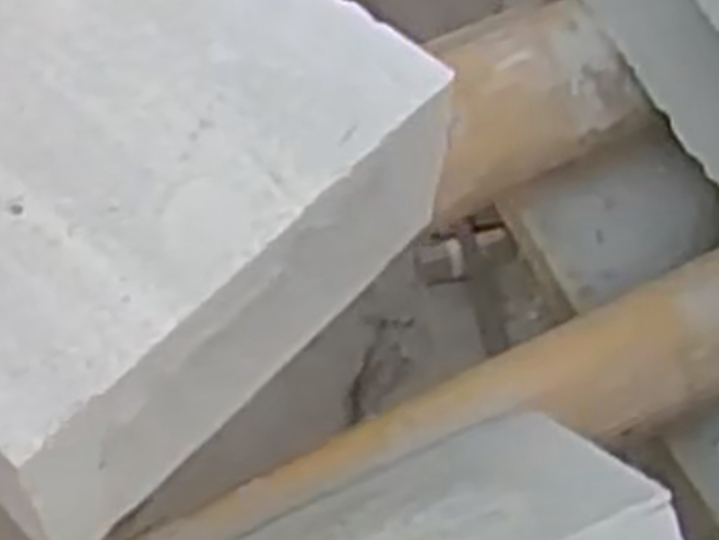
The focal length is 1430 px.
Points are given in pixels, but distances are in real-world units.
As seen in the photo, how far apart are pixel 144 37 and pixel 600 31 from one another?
0.219 m

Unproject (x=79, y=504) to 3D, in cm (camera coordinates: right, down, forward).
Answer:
(-9.3, 7.7, 46.7)

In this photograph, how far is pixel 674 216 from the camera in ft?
2.197

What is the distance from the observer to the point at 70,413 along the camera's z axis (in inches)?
16.74

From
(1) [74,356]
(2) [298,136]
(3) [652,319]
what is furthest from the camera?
(3) [652,319]

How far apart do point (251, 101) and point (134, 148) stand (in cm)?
4.4

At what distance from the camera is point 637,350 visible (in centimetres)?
57.6

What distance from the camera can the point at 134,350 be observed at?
0.435 metres

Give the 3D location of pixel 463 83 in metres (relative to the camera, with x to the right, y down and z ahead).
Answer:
(0.043, -0.079, 0.607)

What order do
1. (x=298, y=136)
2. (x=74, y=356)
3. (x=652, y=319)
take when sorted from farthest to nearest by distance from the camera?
(x=652, y=319), (x=298, y=136), (x=74, y=356)

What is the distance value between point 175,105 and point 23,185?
0.194ft

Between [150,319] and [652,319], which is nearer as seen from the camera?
[150,319]

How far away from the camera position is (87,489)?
0.467 m

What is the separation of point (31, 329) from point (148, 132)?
3.19 inches

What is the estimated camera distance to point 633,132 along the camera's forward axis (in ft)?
2.133

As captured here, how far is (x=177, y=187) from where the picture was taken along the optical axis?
1.520 ft

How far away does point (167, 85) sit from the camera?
486mm

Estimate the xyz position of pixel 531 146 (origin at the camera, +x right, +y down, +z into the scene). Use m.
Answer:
(0.072, -0.052, 0.613)

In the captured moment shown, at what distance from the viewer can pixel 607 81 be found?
61.9 centimetres

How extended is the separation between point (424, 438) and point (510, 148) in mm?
135

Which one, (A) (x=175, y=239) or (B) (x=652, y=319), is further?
(B) (x=652, y=319)

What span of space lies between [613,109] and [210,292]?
9.72 inches

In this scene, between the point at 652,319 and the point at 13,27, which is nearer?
the point at 13,27
